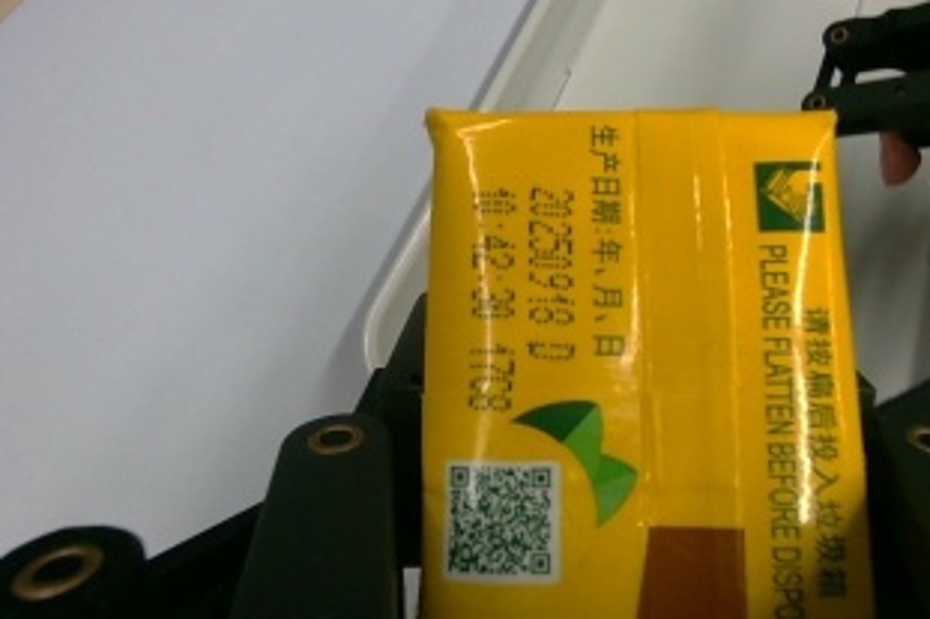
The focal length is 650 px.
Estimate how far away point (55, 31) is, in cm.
29.4
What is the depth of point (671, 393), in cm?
7.0
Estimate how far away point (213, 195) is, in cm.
26.8
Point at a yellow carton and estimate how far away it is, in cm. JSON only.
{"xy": [647, 453], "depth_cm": 6.9}
